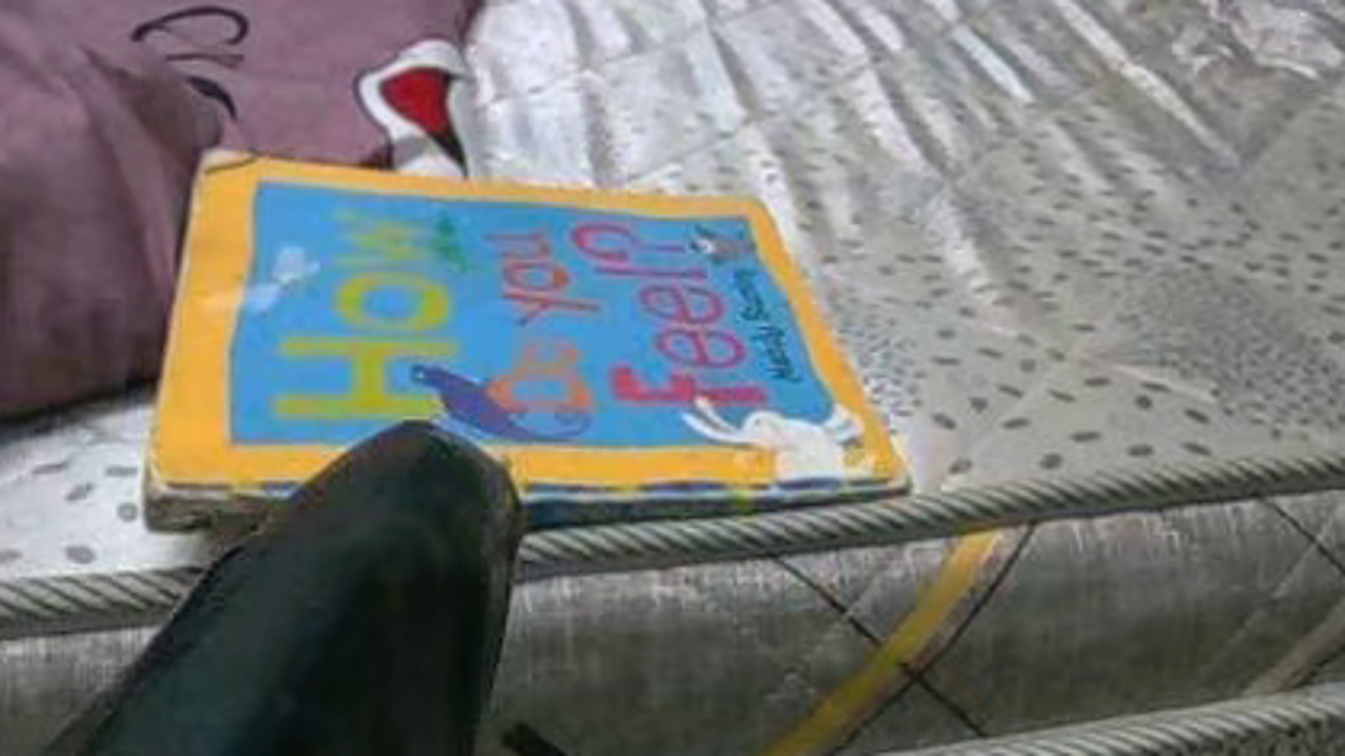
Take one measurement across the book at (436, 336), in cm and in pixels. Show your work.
Real span ≈ 19.4 cm
Opposite edges: (168, 341), (831, 330)
Apparent span = √((831 − 168)² + (341 − 330)²) = 663 px
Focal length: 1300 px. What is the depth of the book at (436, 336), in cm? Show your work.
Depth = focal length × real span / apparent span = 1300 × 19.4 / 663 = 38.0 cm
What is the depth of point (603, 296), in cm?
41.5
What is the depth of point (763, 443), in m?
0.367
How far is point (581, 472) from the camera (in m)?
0.339
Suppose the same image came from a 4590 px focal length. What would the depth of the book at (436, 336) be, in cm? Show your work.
Depth = focal length × real span / apparent span = 4590 × 19.4 / 663 = 134.3 cm
